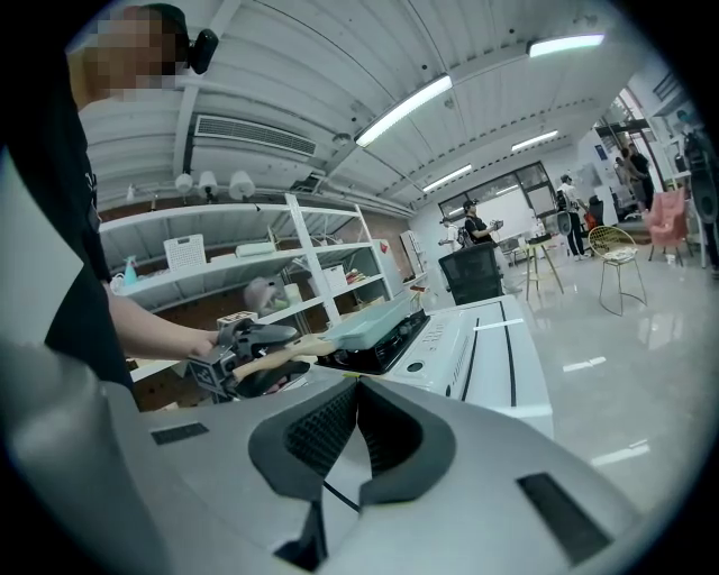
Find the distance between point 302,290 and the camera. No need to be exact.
The camera is 2.0m from point 302,290.
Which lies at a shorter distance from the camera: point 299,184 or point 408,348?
Point 408,348 is in front.
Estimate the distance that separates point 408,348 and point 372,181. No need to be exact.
It's about 3.8m.
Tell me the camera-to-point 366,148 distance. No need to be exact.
About 2.2m from the camera.
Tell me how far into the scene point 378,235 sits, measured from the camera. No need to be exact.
Depth: 3.8m.
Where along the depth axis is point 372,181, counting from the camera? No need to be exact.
Estimated at 3.2m.
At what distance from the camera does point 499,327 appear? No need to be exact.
0.3m from the camera.
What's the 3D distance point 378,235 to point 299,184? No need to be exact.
Approximately 2.1m.
